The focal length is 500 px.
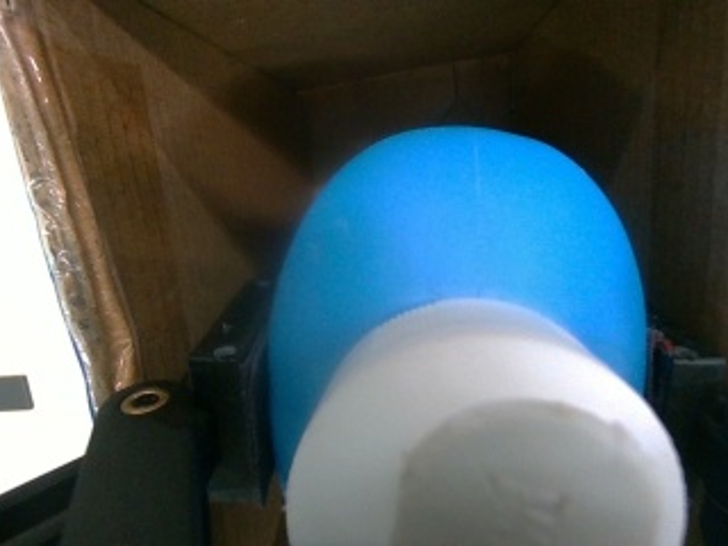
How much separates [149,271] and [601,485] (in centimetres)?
7.8

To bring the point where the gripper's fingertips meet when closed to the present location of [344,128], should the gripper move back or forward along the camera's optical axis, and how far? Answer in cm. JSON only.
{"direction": "forward", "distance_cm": 11.3}

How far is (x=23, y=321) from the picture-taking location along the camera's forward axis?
287 mm

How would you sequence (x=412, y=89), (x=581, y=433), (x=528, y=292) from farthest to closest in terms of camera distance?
(x=412, y=89) → (x=528, y=292) → (x=581, y=433)

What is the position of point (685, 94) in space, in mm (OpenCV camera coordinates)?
(54, -30, 80)

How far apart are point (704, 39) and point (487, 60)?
5.90 inches

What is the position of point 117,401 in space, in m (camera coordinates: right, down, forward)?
(-0.033, 0.017, 0.067)

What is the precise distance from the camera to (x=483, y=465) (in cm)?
4.8

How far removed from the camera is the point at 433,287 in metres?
0.068

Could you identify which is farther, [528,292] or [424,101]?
[424,101]

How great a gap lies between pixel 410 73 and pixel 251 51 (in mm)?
95

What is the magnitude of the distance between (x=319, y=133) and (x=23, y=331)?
0.209 metres

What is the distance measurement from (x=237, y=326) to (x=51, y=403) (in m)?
0.280

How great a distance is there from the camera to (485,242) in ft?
0.226

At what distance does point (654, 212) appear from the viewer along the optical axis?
8.4cm

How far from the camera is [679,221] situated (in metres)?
0.086

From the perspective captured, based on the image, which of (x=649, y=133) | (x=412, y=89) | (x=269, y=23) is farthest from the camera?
(x=412, y=89)

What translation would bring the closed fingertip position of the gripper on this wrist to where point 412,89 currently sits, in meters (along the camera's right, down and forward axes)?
(0.008, -0.089, 0.106)

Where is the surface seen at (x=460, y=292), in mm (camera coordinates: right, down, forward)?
(13, 3, 68)

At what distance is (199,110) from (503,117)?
0.147 metres

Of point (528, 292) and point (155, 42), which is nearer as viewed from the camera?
point (528, 292)

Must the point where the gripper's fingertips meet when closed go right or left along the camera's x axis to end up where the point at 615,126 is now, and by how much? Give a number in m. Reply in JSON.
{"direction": "right", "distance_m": 0.044}

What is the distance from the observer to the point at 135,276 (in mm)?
85

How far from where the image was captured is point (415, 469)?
4.8 cm

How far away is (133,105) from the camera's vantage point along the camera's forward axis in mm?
89

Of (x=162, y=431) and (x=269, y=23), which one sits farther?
(x=269, y=23)

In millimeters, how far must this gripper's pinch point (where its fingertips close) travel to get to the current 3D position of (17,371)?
288
